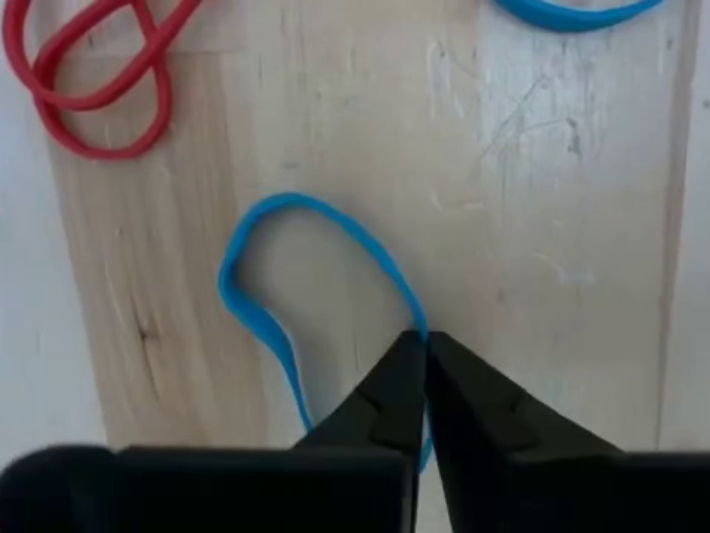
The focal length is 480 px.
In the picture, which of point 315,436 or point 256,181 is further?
point 256,181

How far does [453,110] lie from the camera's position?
0.088 m

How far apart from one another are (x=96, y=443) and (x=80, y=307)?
0.106ft

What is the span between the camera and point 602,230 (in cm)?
9.2

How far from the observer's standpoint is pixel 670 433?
99mm

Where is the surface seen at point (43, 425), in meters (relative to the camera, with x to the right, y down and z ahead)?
(-0.066, 0.034, 0.105)

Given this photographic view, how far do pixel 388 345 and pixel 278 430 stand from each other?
0.102ft

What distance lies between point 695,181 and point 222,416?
107 mm

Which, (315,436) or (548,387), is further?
(548,387)

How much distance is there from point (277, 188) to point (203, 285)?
2.5cm

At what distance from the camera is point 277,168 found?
92 millimetres

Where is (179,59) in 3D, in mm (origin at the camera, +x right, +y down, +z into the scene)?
(-32, -37, 88)

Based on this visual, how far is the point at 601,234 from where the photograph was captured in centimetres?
9.2

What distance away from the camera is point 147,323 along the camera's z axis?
100 millimetres

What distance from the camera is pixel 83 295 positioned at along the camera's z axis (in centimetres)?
10.0

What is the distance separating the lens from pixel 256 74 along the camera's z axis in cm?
8.8
